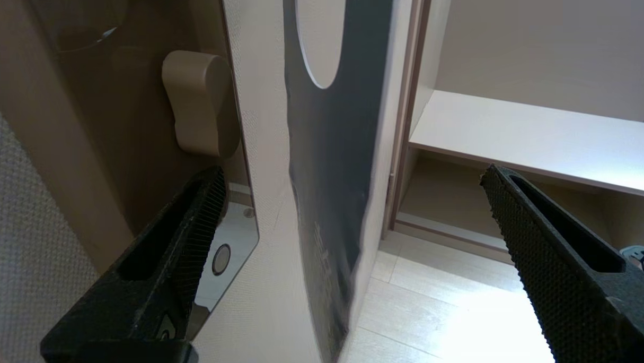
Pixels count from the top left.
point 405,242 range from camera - 129 centimeters
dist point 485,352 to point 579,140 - 72 centimeters
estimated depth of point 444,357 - 98 centimeters
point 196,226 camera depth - 10 centimeters
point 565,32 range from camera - 107 centimeters
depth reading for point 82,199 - 10 centimeters
